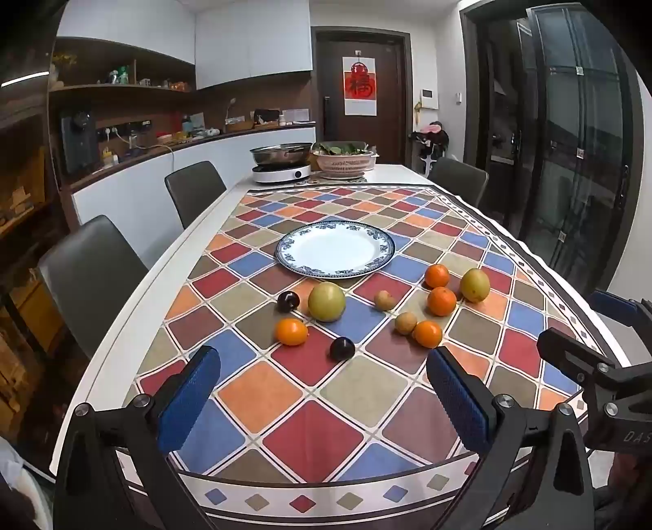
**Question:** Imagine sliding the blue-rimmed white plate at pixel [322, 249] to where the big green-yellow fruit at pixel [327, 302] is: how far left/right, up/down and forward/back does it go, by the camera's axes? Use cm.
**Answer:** 1 centimeter right, 8 centimeters down and 17 centimeters back

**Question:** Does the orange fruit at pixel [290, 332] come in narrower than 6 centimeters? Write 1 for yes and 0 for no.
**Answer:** 1

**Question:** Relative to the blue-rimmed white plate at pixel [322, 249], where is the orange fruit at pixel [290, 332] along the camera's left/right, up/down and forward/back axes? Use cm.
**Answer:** 4 centimeters left, 11 centimeters down and 20 centimeters back

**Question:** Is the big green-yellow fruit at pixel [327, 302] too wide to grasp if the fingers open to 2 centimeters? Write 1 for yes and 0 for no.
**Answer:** 1

